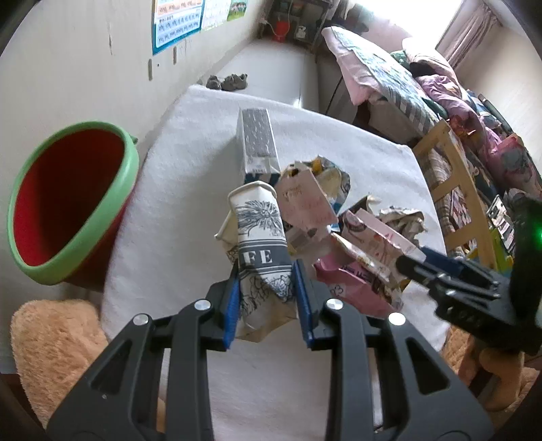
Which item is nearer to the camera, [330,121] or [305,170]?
[305,170]

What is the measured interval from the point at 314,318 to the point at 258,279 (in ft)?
0.120

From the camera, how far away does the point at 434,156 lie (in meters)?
0.535

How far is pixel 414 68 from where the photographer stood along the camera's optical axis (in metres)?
1.035

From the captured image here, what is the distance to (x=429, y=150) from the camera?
55.0 centimetres

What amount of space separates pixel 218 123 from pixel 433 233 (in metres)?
0.425

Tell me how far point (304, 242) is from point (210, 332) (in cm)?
16.7

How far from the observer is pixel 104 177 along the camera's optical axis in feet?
0.884

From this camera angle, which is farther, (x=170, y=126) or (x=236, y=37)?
(x=236, y=37)

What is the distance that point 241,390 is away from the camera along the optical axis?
0.144 metres

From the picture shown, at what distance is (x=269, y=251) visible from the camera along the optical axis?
0.349ft

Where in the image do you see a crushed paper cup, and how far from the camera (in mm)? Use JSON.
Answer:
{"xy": [261, 244], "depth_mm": 106}

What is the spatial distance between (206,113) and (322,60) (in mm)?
1657

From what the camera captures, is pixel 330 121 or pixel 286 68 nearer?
pixel 330 121

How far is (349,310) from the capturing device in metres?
0.070

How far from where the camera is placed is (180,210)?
0.213m

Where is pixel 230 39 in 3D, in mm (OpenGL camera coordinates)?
(-276, 1210, -1063)

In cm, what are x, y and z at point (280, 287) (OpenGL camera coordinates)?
(0.5, -3.7, -10.0)

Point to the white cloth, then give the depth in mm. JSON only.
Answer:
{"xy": [190, 163], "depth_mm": 242}
